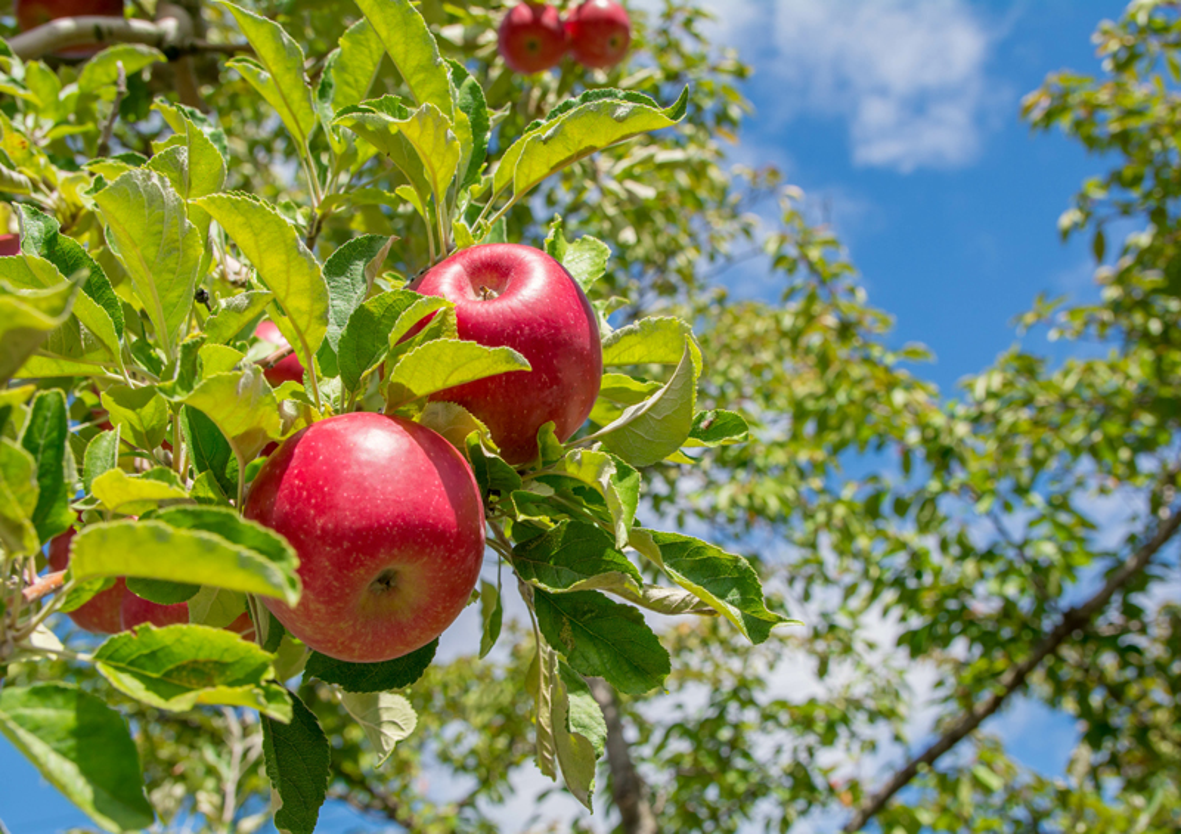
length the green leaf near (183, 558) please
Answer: 6.0 centimetres
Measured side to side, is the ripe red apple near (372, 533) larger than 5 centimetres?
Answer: yes
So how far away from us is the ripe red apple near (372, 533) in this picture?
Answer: 42.2 centimetres
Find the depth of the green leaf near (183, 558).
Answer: 31.8 centimetres
